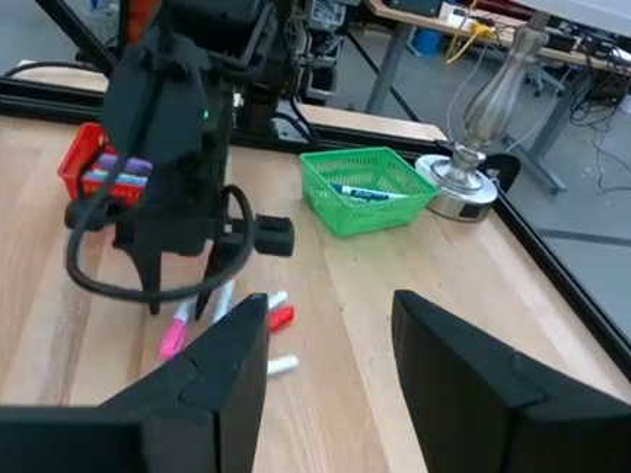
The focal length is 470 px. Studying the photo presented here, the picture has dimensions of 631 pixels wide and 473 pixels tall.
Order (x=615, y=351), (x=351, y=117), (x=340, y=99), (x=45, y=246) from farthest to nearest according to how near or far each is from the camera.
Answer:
(x=340, y=99), (x=351, y=117), (x=615, y=351), (x=45, y=246)

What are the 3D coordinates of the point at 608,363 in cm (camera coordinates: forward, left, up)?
(52.6, -31.2, -13.5)

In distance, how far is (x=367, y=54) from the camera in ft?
11.556

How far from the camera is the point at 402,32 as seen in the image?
2.470 m

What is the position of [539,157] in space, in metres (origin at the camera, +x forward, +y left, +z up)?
(3.097, -1.425, 0.504)

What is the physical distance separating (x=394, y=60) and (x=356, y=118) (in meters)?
1.929

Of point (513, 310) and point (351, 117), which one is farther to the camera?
point (351, 117)

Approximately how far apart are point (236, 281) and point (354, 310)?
12.2cm

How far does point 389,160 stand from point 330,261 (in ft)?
0.679

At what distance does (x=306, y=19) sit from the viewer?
6.869 ft

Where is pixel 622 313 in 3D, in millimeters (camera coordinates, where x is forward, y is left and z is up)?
(2168, -1350, -340)

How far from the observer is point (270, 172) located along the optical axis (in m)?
0.636

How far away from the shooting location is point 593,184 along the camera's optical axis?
126.55 inches

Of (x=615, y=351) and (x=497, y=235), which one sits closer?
(x=615, y=351)

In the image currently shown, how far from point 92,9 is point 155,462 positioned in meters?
3.224

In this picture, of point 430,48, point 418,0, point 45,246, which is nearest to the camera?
point 45,246

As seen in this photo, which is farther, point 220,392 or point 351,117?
point 351,117

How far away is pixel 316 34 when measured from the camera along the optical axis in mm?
2151

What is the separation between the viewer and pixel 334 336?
1.460ft

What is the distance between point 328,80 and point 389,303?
6.484ft

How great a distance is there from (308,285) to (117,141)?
10.69 inches

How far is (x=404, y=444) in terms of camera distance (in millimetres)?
379

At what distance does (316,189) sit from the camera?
1.875 feet
